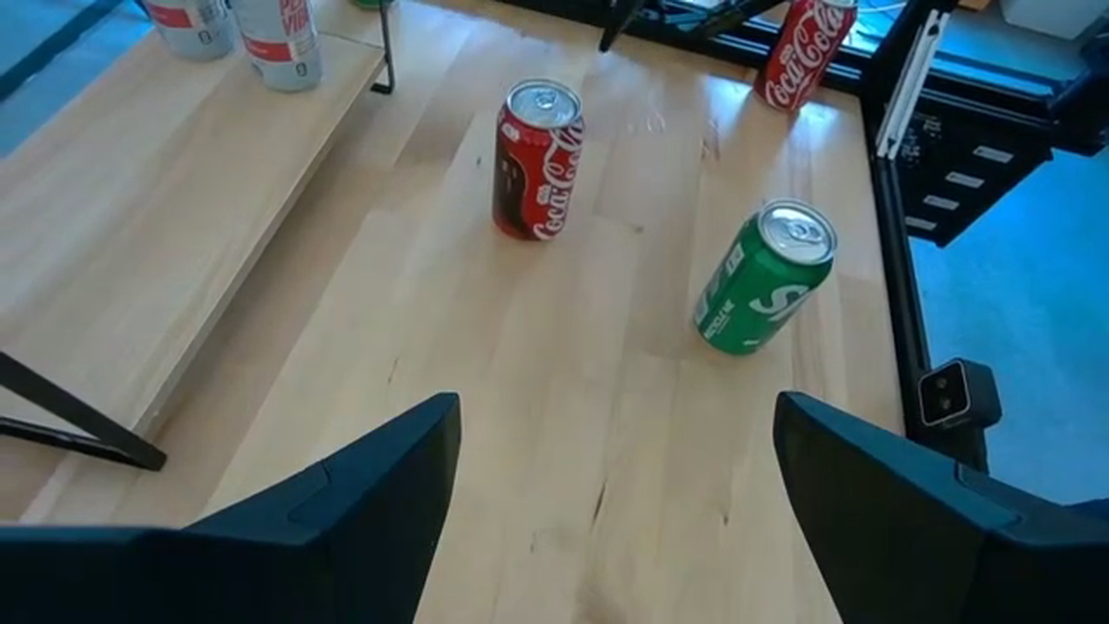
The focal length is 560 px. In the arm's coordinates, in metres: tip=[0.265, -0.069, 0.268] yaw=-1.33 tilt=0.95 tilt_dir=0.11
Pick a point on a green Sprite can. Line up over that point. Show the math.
Green Sprite can: pixel (775, 266)
Going straight down, the gripper lands at: (498, 604)
Gap right in the image ≈ 0.157 m
Gap up in the image ≈ 0.184 m
Image right, in the arm's axes = (cos(yaw), sin(yaw)) = (cos(-1.33), sin(-1.33)) = (0.238, -0.971)
Image up, in the arm's axes = (-sin(yaw), cos(yaw)) = (0.971, 0.238)
Move = gap right · image right + gap up · image up = 0.157 · (0.238, -0.971) + 0.184 · (0.971, 0.238) = (0.216, -0.109) m
Goal = tip + move = (0.265, -0.069) + (0.216, -0.109) = (0.481, -0.178) m
Distance to move = √(0.216² + (-0.109)²) = 0.242 m
Lined up already (within 0.02 m)? 0.242 ≥ 0.02, so no
